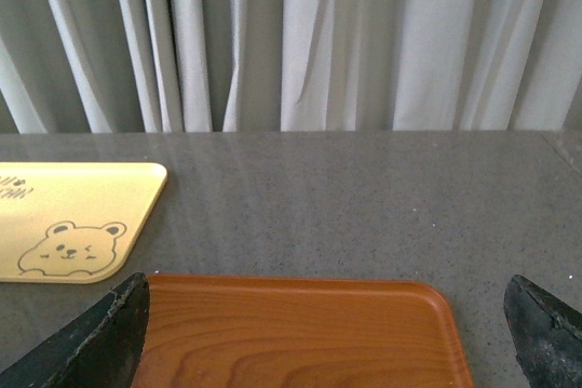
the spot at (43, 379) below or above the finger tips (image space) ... Below
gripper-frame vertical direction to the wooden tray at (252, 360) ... Down
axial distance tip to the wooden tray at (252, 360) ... 15.7cm
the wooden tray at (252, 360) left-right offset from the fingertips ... Left by 4.1cm
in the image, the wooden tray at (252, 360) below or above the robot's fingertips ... Below
